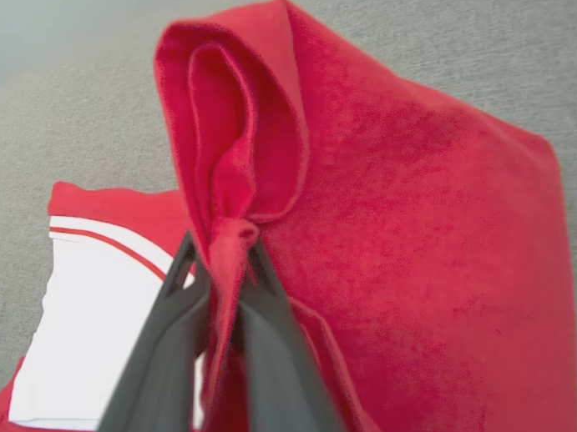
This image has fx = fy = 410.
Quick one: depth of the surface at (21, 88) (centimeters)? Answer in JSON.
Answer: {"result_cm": 45.2}
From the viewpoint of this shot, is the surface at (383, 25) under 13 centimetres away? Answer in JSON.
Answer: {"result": false}
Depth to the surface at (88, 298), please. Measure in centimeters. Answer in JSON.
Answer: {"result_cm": 24.5}
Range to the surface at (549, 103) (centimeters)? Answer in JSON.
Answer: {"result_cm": 20.1}
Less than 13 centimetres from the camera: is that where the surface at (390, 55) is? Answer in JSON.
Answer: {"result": false}
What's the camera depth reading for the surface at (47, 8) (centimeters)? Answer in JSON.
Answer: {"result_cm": 76.1}
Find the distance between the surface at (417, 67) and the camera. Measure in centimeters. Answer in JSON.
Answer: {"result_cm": 23.4}
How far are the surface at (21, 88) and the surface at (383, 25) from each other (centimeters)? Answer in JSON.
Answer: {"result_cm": 43.1}
